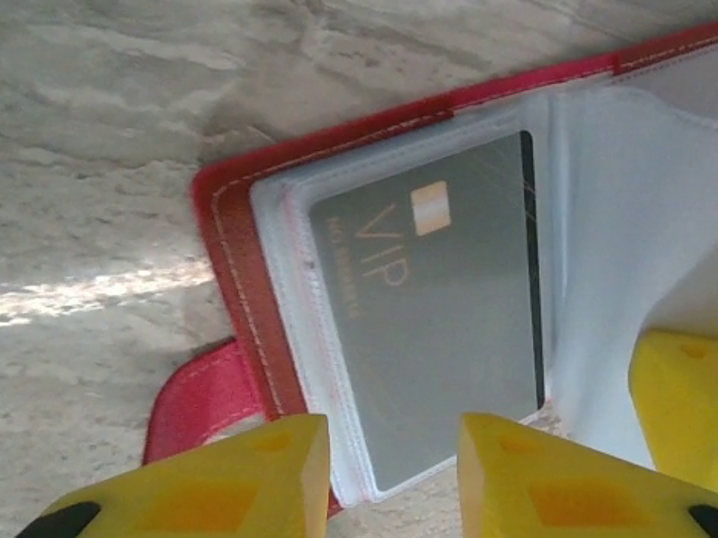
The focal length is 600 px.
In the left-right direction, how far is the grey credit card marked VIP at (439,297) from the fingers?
Right: 1.1 centimeters
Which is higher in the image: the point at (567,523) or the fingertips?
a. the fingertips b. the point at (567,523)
a
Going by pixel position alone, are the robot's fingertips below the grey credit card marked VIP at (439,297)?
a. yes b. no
a
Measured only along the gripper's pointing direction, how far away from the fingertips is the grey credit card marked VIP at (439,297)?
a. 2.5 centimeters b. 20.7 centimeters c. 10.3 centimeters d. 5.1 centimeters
d
